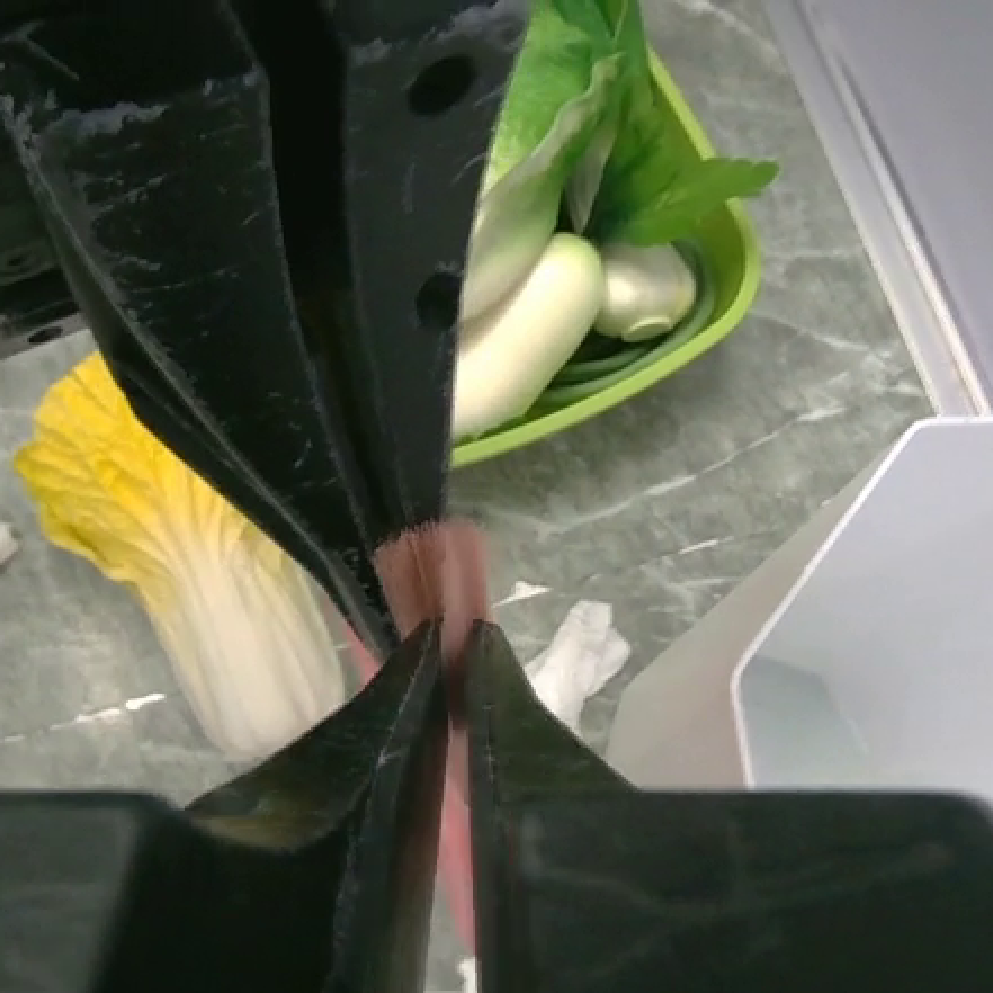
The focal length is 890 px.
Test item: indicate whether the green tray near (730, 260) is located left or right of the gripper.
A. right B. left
A
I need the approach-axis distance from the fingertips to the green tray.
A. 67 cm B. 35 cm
B
